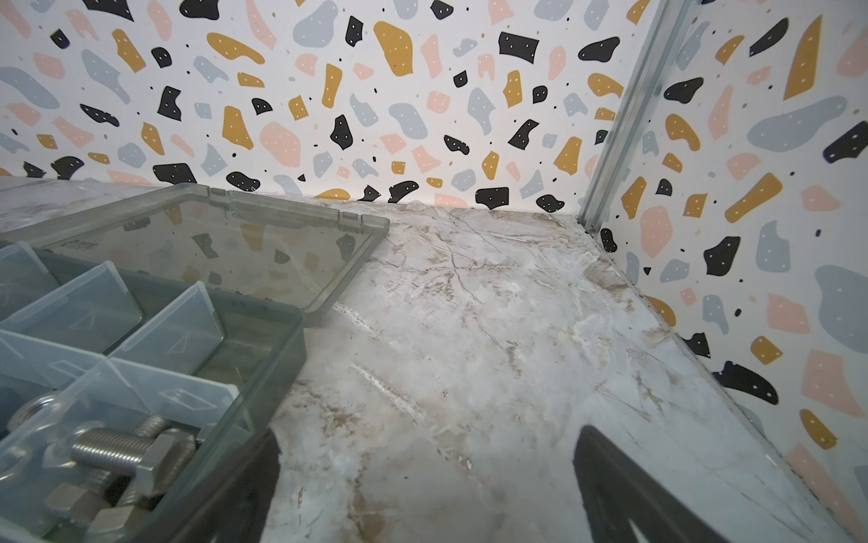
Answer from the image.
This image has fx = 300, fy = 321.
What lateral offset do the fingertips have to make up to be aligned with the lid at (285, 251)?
Maybe 0.157 m to the left.

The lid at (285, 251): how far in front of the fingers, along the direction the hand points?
Approx. 0.253 m.

